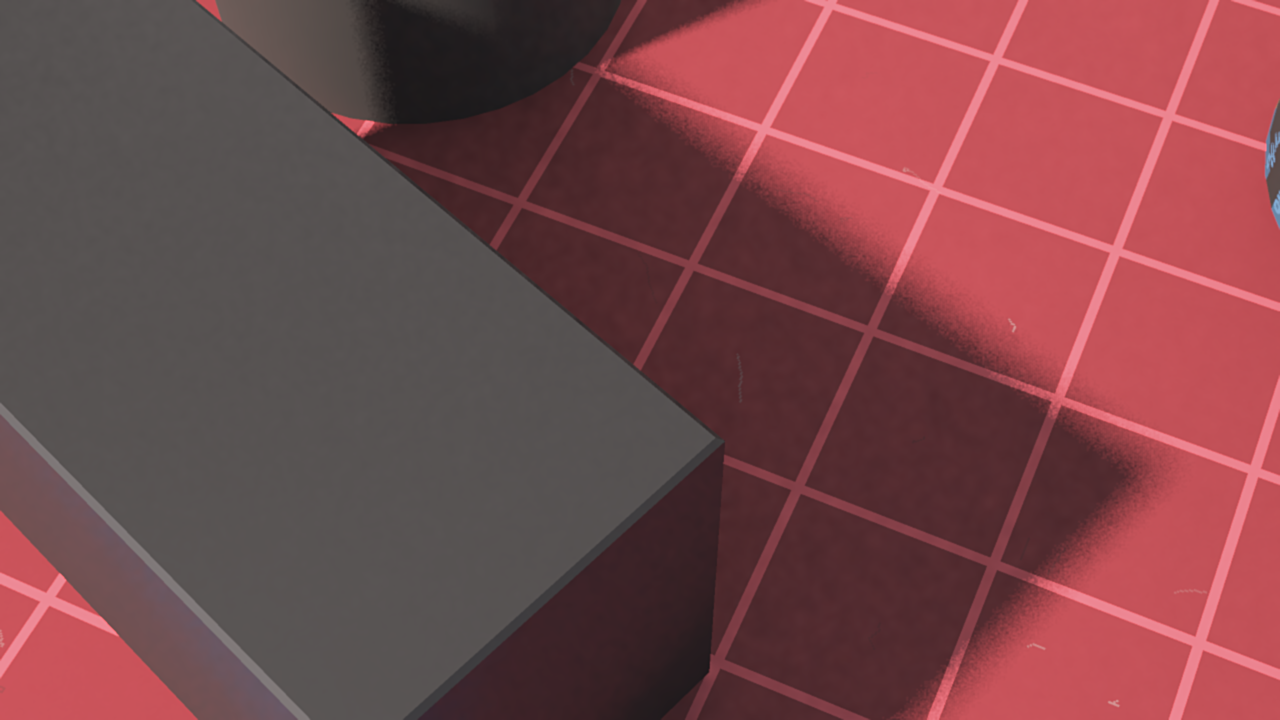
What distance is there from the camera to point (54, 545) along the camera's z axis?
26.9 cm

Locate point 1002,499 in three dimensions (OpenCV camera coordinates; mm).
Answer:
(55, 21, 294)

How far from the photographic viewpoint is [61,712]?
0.276 metres

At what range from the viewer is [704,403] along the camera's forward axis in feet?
0.995

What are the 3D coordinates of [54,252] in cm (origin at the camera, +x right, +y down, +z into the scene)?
(-7.2, -1.3, 23.5)

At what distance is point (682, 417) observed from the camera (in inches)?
8.75

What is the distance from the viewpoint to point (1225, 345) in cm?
30.9

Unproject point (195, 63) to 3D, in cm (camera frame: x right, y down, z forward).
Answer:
(-5.8, -3.9, 25.1)

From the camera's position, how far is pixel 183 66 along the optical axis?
0.251m

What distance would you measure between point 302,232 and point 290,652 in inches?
2.20

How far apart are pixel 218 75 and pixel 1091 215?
0.150m

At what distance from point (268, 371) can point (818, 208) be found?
0.411 ft

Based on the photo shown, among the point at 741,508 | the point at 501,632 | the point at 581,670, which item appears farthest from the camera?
the point at 741,508

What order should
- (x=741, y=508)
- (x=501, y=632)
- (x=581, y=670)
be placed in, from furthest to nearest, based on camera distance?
(x=741, y=508), (x=581, y=670), (x=501, y=632)

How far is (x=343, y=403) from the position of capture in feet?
0.733

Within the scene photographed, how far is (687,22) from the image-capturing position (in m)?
0.346

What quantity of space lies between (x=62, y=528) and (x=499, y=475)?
0.220 ft

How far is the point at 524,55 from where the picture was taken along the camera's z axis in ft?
1.075

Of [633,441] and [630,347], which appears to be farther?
[630,347]

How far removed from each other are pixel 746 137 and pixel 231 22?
0.302 feet

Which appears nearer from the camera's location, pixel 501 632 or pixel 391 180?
pixel 501 632

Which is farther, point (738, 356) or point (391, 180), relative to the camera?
point (738, 356)

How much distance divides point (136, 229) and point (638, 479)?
0.234 feet
